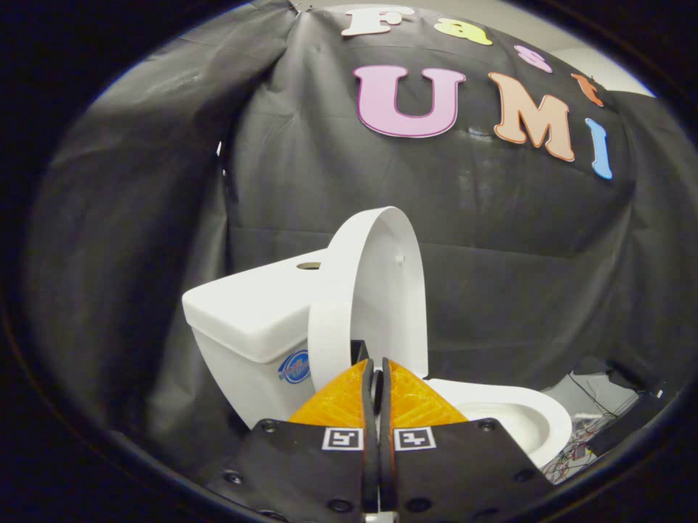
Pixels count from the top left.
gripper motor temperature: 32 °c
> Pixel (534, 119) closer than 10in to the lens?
No
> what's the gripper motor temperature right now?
the gripper motor is at 32 °c.
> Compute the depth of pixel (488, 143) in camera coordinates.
Pixel (488, 143) sits about 19.4in away.
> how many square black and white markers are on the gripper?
two markers
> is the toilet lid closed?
no, the lid is up.
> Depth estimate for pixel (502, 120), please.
Its depth is about 17.7in.
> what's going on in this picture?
a gripper with orange fingers is in front of a white toilet with its lid raised, with a black sheet behind it and colorful letters spelling "fast umi".
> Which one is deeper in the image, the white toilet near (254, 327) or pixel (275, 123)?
It would be pixel (275, 123).
